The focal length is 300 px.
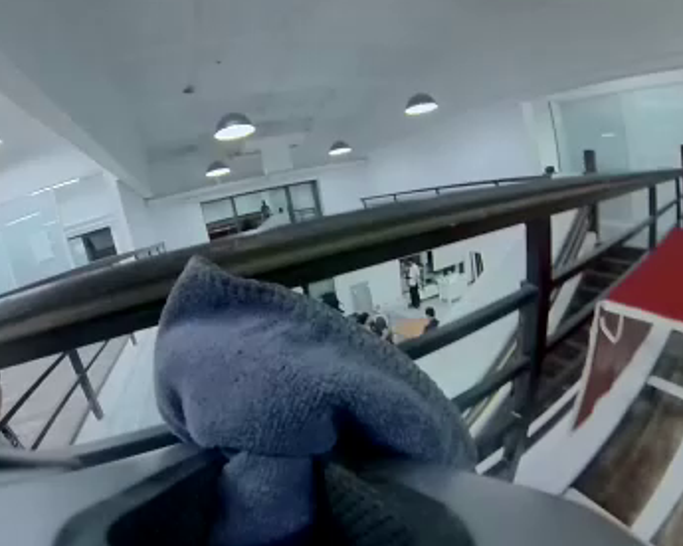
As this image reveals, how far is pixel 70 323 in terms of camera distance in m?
0.257

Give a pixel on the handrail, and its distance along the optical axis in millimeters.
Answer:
[420,238], 505 millimeters

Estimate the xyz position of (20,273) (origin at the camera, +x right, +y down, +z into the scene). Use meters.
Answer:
(-5.331, -0.087, 3.261)

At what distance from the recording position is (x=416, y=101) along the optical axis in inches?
193.30

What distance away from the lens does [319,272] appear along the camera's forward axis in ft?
1.394

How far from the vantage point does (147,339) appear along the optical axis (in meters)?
2.739

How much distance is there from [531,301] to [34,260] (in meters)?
6.188

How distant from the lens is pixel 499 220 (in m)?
0.608

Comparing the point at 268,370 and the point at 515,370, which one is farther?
the point at 515,370

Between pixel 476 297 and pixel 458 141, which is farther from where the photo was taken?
pixel 458 141

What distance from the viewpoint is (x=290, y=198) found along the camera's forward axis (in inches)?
371.66

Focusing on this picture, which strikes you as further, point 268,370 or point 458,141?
point 458,141

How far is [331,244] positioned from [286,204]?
9.382 m

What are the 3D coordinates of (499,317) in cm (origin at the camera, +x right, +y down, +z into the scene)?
(35.8, 9.4, 66.7)

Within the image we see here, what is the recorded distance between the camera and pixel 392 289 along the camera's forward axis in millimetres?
10771

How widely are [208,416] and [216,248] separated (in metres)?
0.298

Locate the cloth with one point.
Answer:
(293,380)

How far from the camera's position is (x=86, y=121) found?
6.520 feet

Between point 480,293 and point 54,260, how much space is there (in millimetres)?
6268
